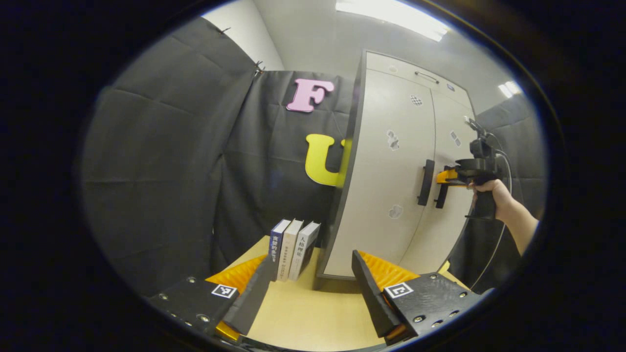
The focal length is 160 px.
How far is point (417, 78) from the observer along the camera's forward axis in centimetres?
38.3

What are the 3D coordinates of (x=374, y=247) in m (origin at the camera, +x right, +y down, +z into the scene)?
(0.198, 0.251, 0.428)

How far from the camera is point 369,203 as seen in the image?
425mm

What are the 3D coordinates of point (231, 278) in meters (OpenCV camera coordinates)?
(-0.062, 0.087, 0.083)

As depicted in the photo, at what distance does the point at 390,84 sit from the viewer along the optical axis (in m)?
0.40

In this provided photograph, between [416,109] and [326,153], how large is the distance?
1.997 feet

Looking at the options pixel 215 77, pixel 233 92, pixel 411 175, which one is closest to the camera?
pixel 411 175

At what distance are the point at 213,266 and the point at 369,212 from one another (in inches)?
43.10

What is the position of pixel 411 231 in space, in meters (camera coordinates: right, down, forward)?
(0.324, 0.199, 0.410)

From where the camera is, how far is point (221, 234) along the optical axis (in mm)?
892

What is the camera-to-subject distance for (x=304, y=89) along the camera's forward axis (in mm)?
962

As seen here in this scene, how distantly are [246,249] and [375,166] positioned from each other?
102.5cm

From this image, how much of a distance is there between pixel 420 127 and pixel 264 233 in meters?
1.08

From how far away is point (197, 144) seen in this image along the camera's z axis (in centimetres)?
64.0

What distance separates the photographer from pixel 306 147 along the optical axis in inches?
37.14

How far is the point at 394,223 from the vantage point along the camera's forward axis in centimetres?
41.7

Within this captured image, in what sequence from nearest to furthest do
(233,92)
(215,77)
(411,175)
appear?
1. (411,175)
2. (215,77)
3. (233,92)

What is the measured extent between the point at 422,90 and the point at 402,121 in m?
0.22

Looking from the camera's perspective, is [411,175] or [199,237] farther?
[199,237]

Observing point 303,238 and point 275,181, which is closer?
point 303,238

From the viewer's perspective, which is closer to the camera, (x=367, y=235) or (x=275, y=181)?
(x=367, y=235)

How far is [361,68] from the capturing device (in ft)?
1.37

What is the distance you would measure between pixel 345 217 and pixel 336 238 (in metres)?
0.08
